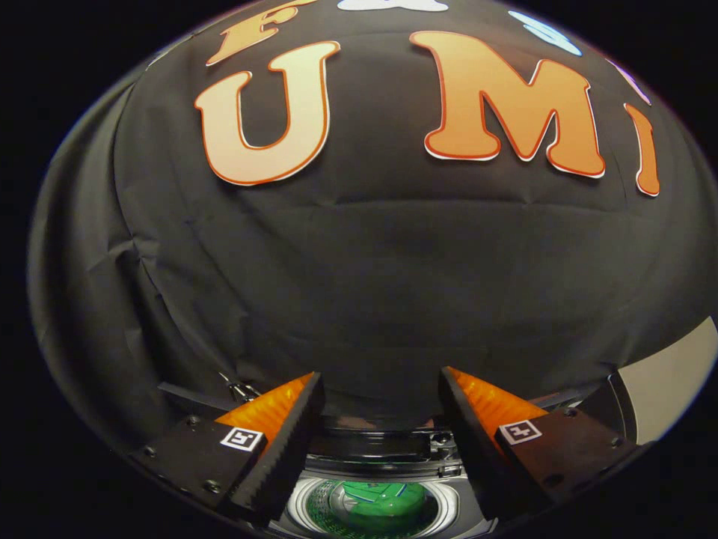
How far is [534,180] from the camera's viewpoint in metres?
0.293

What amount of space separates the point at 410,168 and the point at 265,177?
249 mm

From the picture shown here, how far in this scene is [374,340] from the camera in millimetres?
535

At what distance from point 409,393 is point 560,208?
0.689m

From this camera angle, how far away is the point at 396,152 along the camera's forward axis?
0.323 meters

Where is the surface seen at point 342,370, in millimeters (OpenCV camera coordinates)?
(-52, 325, 621)

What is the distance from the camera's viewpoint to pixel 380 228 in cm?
39.6

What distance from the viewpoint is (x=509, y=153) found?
281 millimetres

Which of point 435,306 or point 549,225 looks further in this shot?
point 435,306

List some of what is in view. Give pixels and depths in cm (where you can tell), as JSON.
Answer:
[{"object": "black cloth wall", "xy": [380, 284], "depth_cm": 45.5}, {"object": "green garment", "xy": [376, 505]}, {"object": "pale panel", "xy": [672, 374]}]

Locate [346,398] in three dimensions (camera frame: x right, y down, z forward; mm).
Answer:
(-52, 501, 707)

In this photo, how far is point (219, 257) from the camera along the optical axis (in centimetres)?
49.8

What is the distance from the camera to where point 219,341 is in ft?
1.953

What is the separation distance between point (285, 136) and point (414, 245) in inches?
12.32

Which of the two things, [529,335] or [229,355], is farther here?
[229,355]

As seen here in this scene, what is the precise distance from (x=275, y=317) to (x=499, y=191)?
567mm

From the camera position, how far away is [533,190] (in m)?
0.303

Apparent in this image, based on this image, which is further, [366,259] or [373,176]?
[366,259]
